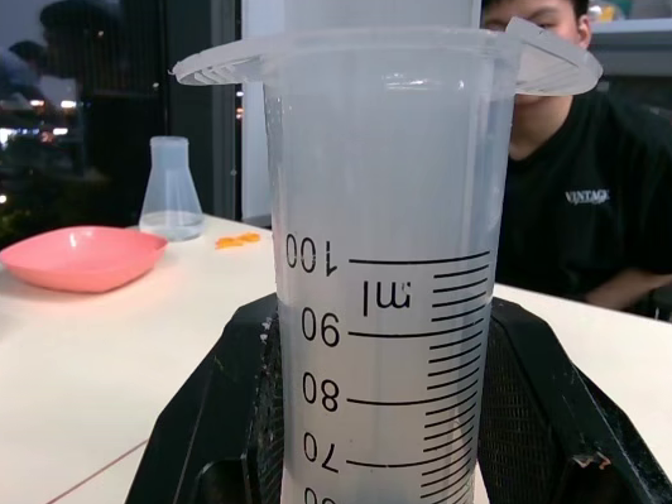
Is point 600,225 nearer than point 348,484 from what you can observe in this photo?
No

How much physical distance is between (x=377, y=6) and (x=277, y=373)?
56mm

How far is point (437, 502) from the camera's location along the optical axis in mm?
77

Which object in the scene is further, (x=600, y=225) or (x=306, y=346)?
(x=600, y=225)

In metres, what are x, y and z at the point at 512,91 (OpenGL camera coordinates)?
(0.025, 0.023, -0.073)

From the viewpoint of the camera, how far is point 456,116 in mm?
67

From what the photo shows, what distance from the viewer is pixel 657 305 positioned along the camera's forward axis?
865 mm

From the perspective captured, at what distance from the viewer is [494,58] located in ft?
0.223

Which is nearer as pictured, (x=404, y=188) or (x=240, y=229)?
(x=404, y=188)

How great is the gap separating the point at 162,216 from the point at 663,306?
839 millimetres

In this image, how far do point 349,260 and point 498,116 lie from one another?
0.029 m

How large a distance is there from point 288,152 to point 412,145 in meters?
0.018

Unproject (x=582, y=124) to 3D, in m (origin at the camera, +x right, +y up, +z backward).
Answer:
(0.402, 0.208, -0.826)

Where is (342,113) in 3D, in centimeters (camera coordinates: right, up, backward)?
(0.1, 1.8, -6.6)

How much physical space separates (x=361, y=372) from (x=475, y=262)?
2.2 centimetres

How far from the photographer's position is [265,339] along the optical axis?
0.075 metres

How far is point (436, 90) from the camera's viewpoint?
0.215 ft

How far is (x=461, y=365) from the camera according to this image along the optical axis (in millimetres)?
73

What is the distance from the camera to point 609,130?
82.2 centimetres

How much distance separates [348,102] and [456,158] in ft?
0.053

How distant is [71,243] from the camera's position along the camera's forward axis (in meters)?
0.610
